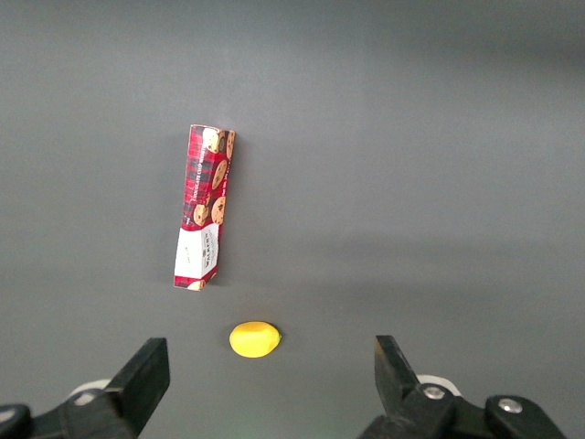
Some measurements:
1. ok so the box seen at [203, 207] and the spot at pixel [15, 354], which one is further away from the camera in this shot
The spot at pixel [15, 354]
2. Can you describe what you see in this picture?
A red cookie package and a small, rounded yellow object lie on a plain grey surface, with black gripper fingers at the bottom corners.
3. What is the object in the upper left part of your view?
It is a narrow red plaid package with pictures of cookies on it.
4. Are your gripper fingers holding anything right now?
No, they're empty.
